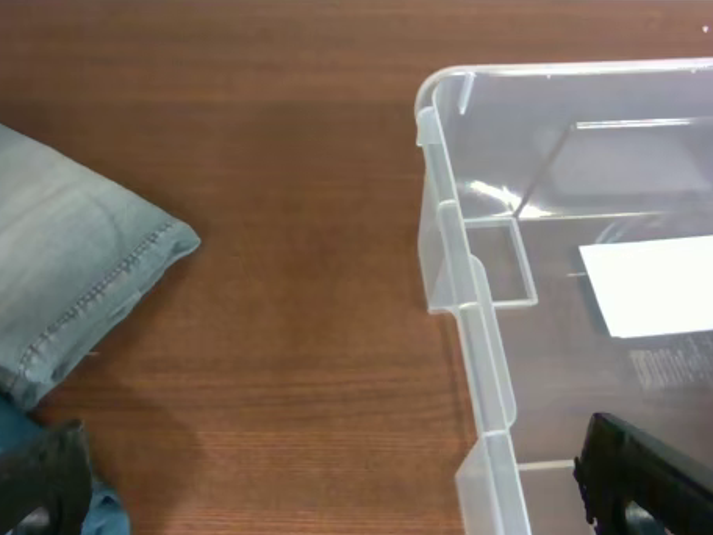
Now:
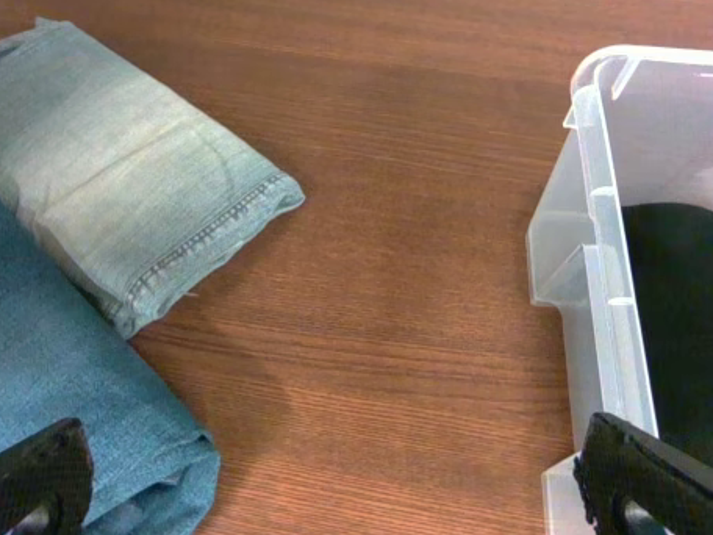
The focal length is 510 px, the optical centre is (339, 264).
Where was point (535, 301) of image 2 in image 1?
[431, 310]
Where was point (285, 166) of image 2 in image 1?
[178, 212]
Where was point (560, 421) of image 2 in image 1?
[466, 422]
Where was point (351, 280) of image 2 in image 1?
[253, 316]
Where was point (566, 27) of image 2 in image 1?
[437, 47]
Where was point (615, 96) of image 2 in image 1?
[462, 111]
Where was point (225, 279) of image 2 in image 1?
[128, 333]
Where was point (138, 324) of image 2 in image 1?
[39, 393]
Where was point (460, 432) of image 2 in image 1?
[374, 449]
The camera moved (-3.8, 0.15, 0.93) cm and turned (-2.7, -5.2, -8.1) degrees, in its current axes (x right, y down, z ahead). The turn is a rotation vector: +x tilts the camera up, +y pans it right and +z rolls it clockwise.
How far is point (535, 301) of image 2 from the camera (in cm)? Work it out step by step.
In image 1: (431, 310)
Lens distortion: small
With the camera's turn undone = (431, 310) rotated by (2.7, 5.2, 8.1) degrees = (473, 303)
Shift in x = 473 - 535 = -62 px
Pixels from centre = 473 - 339 = 134 px
Depth = (focal length · move right - pixels from centre · move ahead) / shift = (510 · (-3.8) - 134 · 0.93) / (-62) = (-1938 - 124.62) / (-62) = -2062.62 / (-62) = 33.3 cm
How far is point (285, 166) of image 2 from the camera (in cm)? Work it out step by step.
In image 1: (178, 212)
Lens distortion: small
With the camera's turn undone = (178, 212) rotated by (2.7, 5.2, 8.1) degrees = (237, 171)
Shift in x = 237 - 285 = -48 px
Pixels from centre = 237 - 339 = -102 px
Depth = (focal length · move right - pixels from centre · move ahead) / shift = (510 · (-3.8) - (-102) · 0.93) / (-48) = (-1938 - (-94.86)) / (-48) = -1843.14 / (-48) = 38.4 cm
